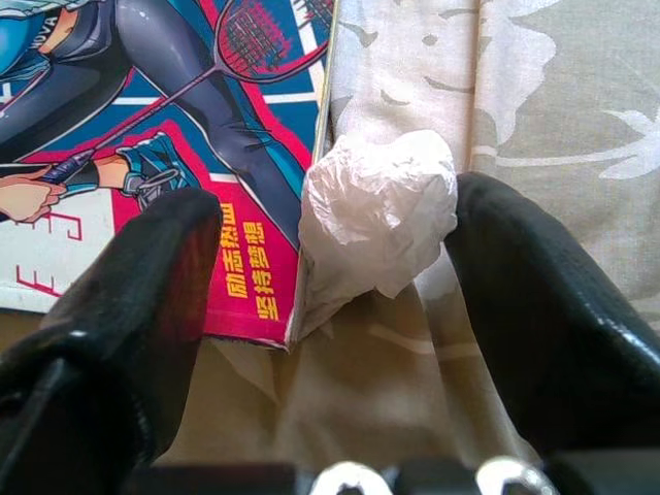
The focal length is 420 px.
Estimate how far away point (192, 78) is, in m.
0.14
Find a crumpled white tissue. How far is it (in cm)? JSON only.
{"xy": [380, 212], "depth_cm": 8.6}
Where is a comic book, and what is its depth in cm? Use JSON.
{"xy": [164, 135], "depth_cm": 13.2}
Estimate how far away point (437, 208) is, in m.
0.09
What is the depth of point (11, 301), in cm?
12.5
